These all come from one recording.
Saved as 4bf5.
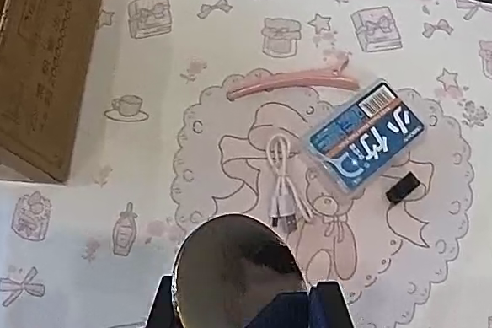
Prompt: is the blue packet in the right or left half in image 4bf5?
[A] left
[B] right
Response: [B] right

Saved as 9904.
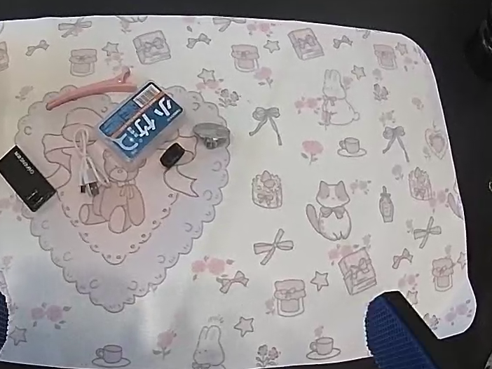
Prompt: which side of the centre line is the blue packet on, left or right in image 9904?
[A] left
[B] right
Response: [A] left

